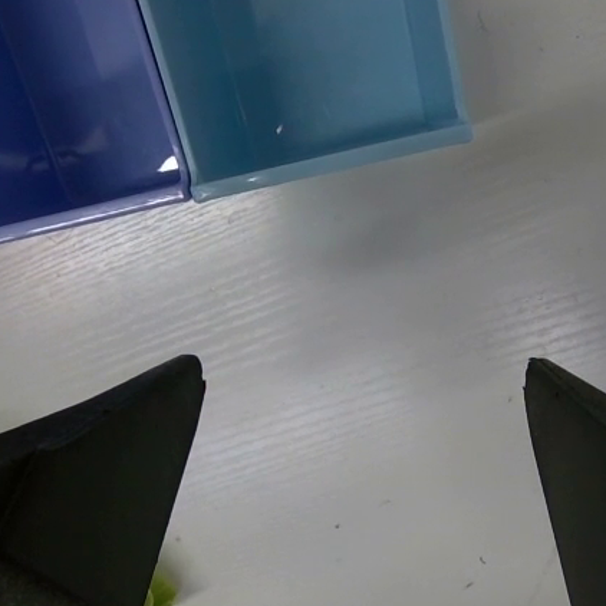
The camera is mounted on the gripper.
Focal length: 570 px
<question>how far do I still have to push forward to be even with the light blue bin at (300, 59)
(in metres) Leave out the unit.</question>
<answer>0.116</answer>
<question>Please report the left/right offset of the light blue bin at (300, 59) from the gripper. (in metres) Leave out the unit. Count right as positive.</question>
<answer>-0.025</answer>
